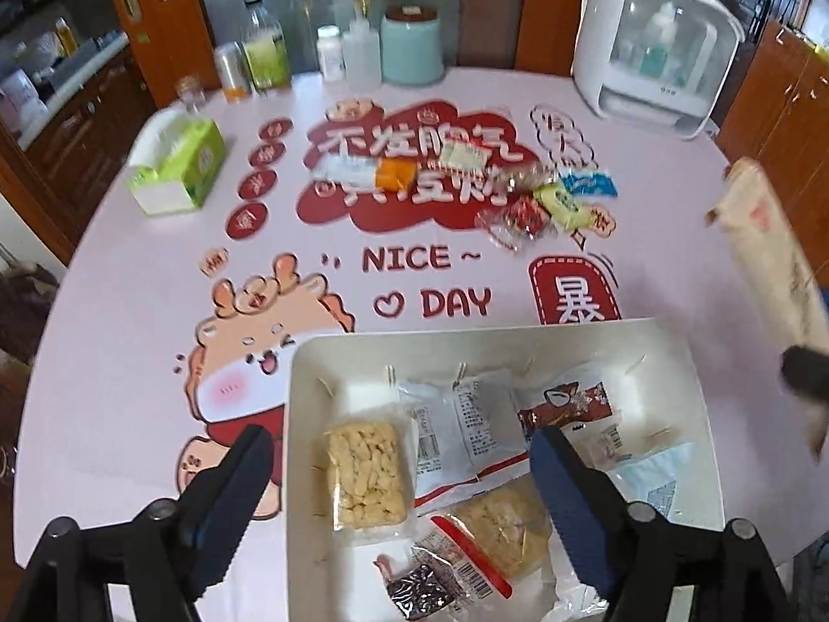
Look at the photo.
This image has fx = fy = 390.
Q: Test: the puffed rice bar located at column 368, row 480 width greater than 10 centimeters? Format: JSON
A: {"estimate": false}
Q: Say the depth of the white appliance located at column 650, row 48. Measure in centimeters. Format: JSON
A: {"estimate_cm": 41.5}
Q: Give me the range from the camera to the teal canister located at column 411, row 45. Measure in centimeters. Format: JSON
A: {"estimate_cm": 51.6}
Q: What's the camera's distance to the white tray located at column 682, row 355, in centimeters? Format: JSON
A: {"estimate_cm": 26.3}
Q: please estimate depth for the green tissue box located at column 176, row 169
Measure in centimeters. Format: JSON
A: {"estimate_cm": 41.5}
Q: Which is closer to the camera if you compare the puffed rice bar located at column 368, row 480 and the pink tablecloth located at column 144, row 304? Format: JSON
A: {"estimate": "puffed rice bar"}
